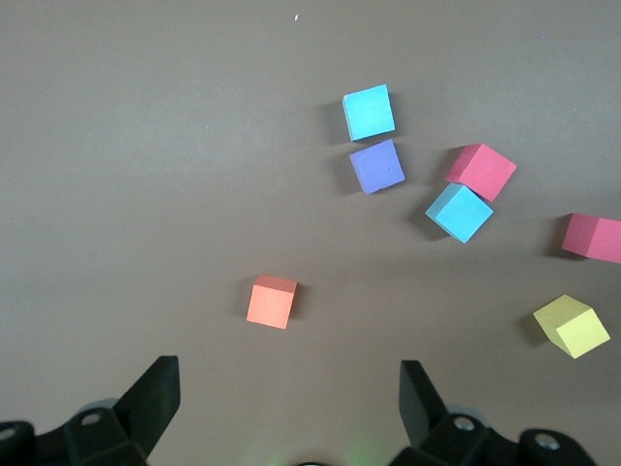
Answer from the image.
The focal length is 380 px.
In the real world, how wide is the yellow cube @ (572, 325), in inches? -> Just about 3.0in.
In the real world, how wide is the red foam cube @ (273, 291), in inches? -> Just about 2.4in.
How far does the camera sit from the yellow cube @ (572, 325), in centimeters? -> I'd estimate 55.8cm.
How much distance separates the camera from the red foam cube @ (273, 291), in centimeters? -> 56.6cm, roughly.
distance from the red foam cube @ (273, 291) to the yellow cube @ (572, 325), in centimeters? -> My estimate is 45.2cm.
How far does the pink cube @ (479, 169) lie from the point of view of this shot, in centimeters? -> The camera is 52.0cm from the pink cube @ (479, 169).
